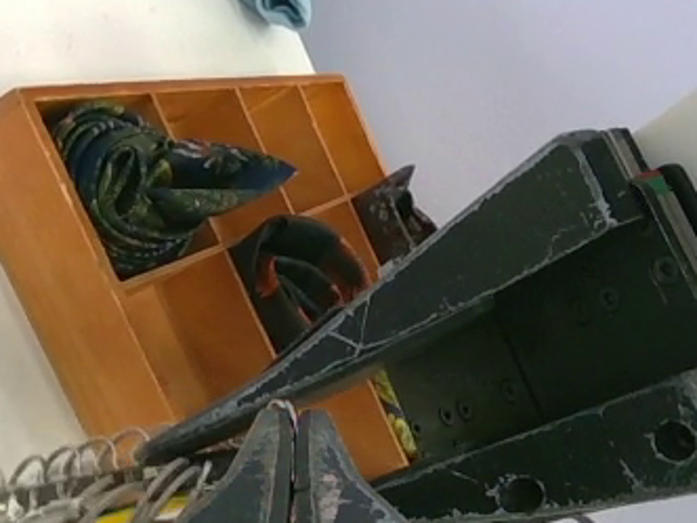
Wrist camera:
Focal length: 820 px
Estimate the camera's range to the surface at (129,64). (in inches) 18.8
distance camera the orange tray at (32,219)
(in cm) 32.8
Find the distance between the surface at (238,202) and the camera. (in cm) 35.4
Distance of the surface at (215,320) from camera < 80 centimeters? yes
